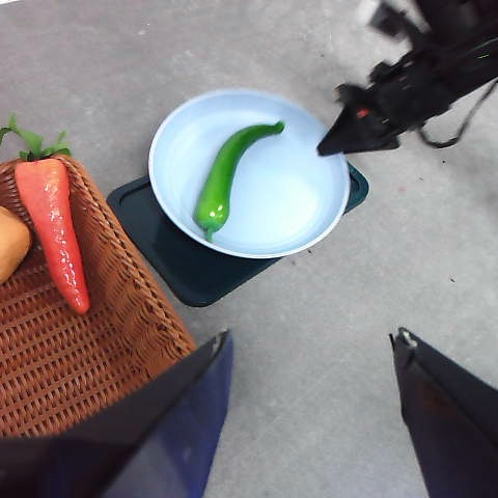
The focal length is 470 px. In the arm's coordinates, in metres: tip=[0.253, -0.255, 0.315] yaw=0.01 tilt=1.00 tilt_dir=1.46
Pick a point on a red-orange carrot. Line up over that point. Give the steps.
Red-orange carrot: pixel (53, 228)
Going straight down, the gripper lands: below the image
Gap right in the image ≈ -0.183 m
Gap up in the image ≈ 0.196 m
Image right, in the arm's axes = (cos(yaw), sin(yaw)) = (cos(0.01), sin(0.01)) = (1.000, 0.010)
Image up, in the arm's axes = (-sin(yaw), cos(yaw)) = (-0.010, 1.000)
Move = gap right × image right + gap up × image up = -0.183 × (1.000, 0.010) + 0.196 × (-0.010, 1.000) = (-0.185, 0.194) m
Goal = tip + move = (0.253, -0.255) + (-0.185, 0.194) = (0.068, -0.061) m
Distance to move = √((-0.185)² + 0.194²) = 0.268 m
Lined up to begin with (within 0.02 m)? 0.268 ≥ 0.02, so no
